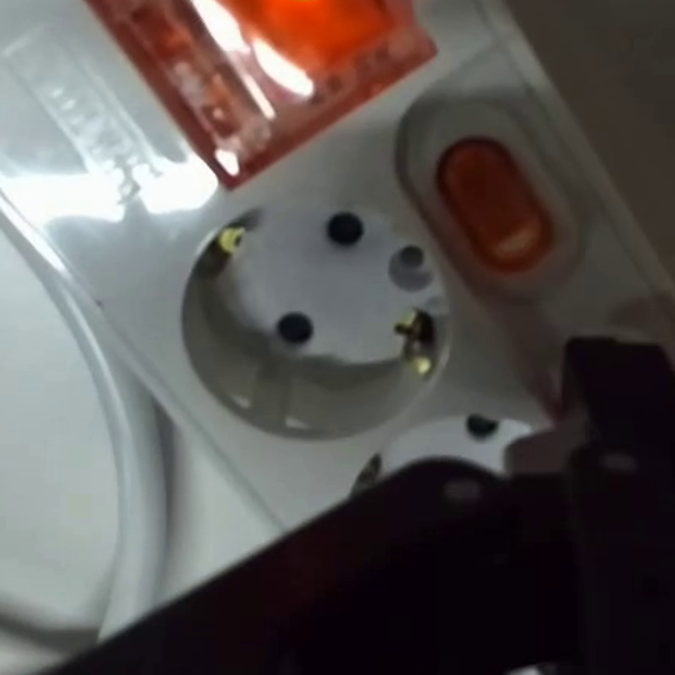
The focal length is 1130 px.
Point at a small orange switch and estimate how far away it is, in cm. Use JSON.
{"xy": [495, 205], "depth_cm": 16.1}
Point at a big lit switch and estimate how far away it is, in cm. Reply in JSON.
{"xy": [314, 9], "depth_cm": 14.8}
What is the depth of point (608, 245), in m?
0.17
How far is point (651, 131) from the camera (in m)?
0.20
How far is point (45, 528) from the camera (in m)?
0.22
